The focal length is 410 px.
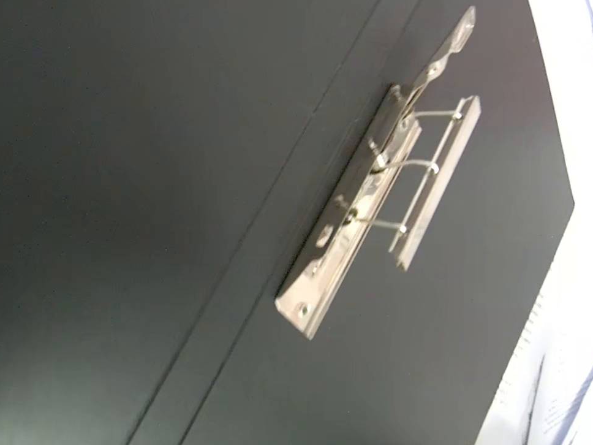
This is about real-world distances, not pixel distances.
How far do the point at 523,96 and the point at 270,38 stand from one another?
0.197 meters

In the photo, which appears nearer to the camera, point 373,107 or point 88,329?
point 88,329

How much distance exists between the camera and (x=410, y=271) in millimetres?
222

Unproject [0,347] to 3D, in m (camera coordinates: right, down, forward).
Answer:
(-0.070, 0.028, 0.082)

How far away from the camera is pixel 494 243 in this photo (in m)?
0.290

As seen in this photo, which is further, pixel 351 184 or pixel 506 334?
pixel 506 334

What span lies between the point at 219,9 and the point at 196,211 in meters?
0.054

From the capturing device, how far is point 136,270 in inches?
4.29

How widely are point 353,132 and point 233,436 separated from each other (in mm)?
116

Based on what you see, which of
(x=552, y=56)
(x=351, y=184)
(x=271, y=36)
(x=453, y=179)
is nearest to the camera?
(x=271, y=36)

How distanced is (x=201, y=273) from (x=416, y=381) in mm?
160

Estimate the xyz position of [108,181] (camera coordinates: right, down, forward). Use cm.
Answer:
(-4.8, -1.1, 10.0)

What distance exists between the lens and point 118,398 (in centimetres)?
10.9

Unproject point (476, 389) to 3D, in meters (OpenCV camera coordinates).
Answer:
(0.107, 0.100, 0.306)

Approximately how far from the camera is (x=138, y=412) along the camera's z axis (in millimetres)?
115

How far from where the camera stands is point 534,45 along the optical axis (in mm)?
289

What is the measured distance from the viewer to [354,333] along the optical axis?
19.5 centimetres

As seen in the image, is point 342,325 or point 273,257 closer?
point 273,257

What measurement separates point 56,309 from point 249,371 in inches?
3.05

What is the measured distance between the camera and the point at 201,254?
12.6 centimetres

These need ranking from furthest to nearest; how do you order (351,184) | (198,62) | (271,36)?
(351,184), (271,36), (198,62)

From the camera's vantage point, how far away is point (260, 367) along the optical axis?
0.153 m

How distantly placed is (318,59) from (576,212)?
30.4 cm
